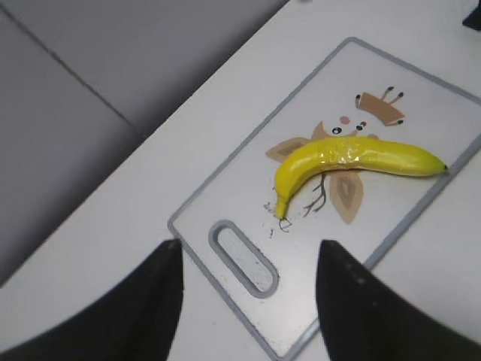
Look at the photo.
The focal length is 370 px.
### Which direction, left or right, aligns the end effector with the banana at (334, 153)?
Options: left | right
right

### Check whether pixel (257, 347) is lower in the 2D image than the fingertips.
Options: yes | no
yes

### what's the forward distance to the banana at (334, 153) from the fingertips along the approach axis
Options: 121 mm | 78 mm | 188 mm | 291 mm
291 mm

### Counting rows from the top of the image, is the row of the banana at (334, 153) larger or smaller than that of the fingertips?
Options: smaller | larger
smaller

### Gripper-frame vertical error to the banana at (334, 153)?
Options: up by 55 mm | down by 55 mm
down by 55 mm

